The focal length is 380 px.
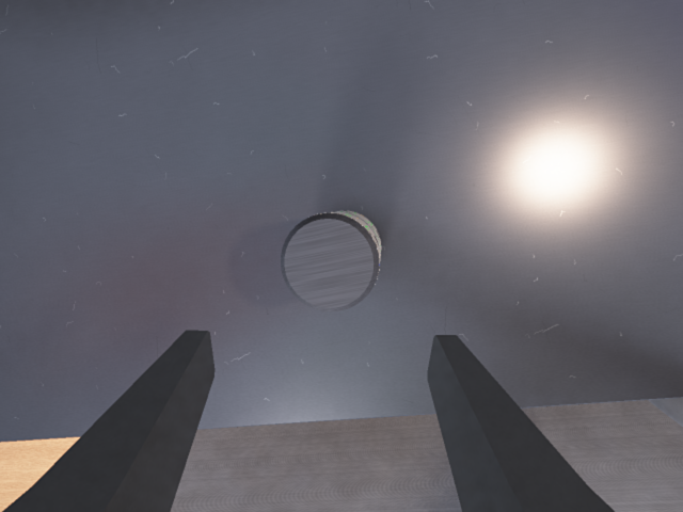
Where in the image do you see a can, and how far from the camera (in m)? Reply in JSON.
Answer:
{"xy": [332, 260], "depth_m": 0.277}

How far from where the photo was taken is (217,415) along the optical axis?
429mm

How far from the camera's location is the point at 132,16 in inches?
14.96

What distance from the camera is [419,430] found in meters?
0.919

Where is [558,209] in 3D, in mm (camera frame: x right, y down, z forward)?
(204, -44, 358)

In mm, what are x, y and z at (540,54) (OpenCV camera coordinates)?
(179, -181, 342)

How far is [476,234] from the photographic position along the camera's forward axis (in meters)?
0.370

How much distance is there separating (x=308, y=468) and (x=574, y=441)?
0.570m

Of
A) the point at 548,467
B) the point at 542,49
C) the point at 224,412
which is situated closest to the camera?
the point at 548,467

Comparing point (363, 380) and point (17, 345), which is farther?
point (17, 345)

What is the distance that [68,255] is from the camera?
424 mm

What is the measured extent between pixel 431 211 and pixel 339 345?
16.6 cm

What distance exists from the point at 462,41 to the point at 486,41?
0.068ft

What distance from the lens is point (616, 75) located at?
338 mm

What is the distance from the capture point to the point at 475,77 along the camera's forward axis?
35.1 centimetres

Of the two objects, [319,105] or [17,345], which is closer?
[319,105]

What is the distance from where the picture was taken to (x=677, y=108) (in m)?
0.336

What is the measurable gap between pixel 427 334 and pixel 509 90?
0.244 m
